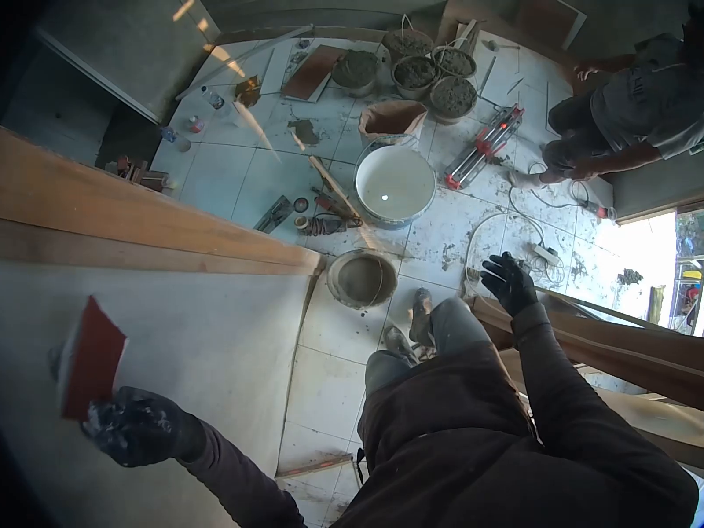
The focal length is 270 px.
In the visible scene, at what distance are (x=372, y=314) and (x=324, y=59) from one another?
1.646 m

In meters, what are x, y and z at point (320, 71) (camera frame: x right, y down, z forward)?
(-0.237, -1.237, 1.423)

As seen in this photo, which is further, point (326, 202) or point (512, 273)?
point (326, 202)

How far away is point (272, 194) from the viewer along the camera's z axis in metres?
1.423

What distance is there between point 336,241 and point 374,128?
0.597 metres

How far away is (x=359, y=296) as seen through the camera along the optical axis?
1276 millimetres

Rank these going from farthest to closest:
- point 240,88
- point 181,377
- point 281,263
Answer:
point 240,88 > point 281,263 > point 181,377

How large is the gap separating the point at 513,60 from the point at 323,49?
4.574 feet

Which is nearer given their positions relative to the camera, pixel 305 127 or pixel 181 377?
pixel 181 377

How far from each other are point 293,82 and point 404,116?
100.1 centimetres

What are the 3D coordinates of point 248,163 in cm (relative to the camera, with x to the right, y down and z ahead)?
(-64.1, -59.9, 148.2)

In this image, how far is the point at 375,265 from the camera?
1.212 meters

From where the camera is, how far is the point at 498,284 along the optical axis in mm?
559

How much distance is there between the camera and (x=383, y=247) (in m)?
1.328

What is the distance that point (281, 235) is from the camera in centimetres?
143.1

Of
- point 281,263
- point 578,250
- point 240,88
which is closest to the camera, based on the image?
point 281,263

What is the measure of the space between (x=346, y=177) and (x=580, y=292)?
1530 mm

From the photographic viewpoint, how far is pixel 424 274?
1315 millimetres

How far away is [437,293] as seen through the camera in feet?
4.174

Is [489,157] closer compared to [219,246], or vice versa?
[219,246]

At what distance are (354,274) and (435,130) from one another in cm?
93.4

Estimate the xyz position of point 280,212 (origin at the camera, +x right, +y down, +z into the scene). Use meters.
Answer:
(-0.385, -0.272, 1.395)

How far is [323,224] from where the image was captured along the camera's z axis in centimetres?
132.5
